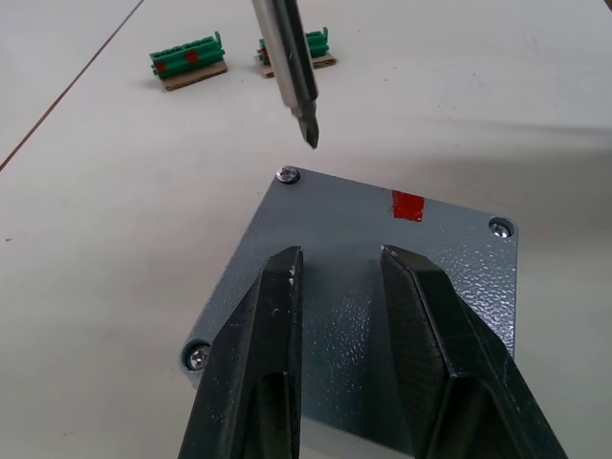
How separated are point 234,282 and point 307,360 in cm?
2.9

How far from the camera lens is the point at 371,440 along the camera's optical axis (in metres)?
0.08

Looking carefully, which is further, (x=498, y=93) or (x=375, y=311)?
(x=498, y=93)

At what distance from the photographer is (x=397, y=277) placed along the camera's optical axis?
88 millimetres

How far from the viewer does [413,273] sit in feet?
0.26

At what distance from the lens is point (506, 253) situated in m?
0.10

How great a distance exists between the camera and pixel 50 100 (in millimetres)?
254

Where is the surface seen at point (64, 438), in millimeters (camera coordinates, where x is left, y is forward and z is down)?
(85, 129, 73)

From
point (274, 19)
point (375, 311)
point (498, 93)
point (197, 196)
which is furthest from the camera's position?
point (498, 93)

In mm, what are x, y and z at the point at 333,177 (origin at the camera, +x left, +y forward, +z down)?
(-8, 122, -16)

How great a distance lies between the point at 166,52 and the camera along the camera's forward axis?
0.793ft

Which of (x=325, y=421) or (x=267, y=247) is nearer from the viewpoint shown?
(x=325, y=421)

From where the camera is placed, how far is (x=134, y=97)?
0.26 metres

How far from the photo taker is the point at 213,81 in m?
0.26

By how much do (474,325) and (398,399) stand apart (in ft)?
0.09

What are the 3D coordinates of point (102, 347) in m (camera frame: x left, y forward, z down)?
(0.082, 0.148, 0.048)

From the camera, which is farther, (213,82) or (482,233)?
(213,82)

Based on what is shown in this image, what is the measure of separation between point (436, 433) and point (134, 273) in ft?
0.48

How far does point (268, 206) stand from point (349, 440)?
0.222ft

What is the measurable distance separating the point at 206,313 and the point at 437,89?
0.22 metres

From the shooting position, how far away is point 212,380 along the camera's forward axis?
6.0cm

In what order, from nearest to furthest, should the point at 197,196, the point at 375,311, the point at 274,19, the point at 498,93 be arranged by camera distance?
the point at 274,19 < the point at 375,311 < the point at 197,196 < the point at 498,93

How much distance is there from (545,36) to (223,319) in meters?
0.33
